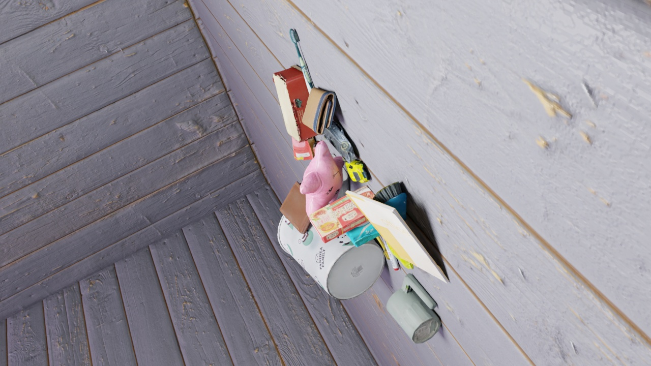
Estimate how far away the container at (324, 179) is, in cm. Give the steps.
Edge pixels: (331, 154), (306, 210)
Physical span ≈ 16.3 cm
Span in the image = √((331 − 306)² + (210 − 154)²) = 61 px
Focal length ≈ 470 px
Depth = focal length × physical span / span in the image = 470 × 16.3 / 61 = 125.6 cm
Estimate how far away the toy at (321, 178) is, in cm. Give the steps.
Edge pixels: (333, 156), (308, 215)
Physical span ≈ 15.0 cm
Span in the image = √((333 − 308)² + (215 − 156)²) = 64 px
Depth = focal length × physical span / span in the image = 470 × 15.0 / 64 = 110.2 cm
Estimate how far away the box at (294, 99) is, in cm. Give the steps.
Edge pixels: (286, 68), (304, 140)
Physical span ≈ 17.8 cm
Span in the image = √((304 − 286)² + (140 − 68)²) = 74 px
Depth = focal length × physical span / span in the image = 470 × 17.8 / 74 = 113.1 cm
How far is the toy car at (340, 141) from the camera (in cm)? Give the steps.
Edge pixels: (329, 127), (356, 159)
Physical span ≈ 9.2 cm
Span in the image = √((356 − 329)² + (159 − 127)²) = 42 px
Depth = focal length × physical span / span in the image = 470 × 9.2 / 42 = 103.0 cm
